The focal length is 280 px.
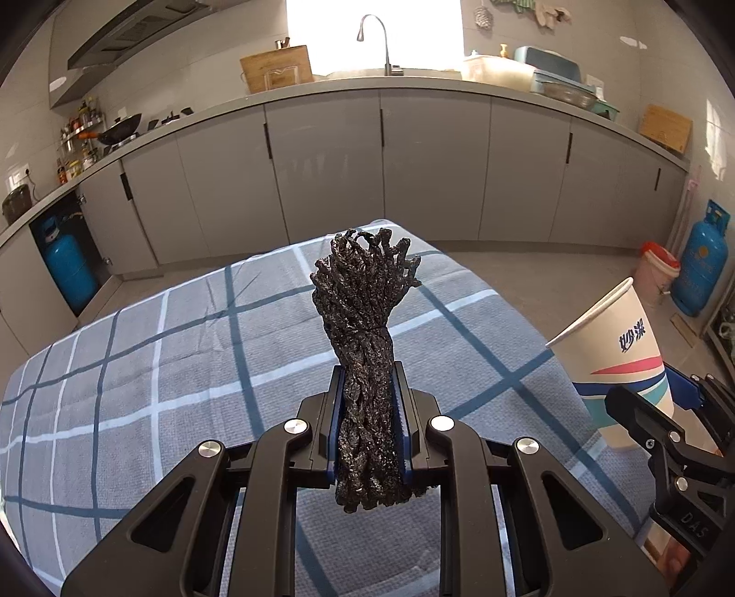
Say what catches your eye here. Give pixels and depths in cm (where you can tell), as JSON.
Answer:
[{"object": "small red-lidded bucket", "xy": [657, 271]}, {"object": "checked tablecloth", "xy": [161, 367], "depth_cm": 24.4}]

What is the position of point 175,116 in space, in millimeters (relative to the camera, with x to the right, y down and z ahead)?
(-941, -920, 949)

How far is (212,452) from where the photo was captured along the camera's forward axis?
0.199 feet

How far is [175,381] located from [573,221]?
1.582 meters

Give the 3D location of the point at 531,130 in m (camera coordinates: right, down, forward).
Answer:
(0.675, -0.691, 0.842)

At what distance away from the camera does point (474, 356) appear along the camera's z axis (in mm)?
246

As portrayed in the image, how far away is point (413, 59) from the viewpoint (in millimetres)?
1075

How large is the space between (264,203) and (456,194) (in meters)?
0.797

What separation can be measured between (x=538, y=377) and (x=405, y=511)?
0.164m

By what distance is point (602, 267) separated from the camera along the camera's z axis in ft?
3.723

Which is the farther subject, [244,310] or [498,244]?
[498,244]

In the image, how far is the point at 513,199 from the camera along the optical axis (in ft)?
3.472

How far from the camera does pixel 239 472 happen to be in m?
0.062

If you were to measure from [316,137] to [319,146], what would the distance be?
1.56 inches

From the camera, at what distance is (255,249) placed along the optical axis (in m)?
1.239

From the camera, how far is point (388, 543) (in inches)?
5.24
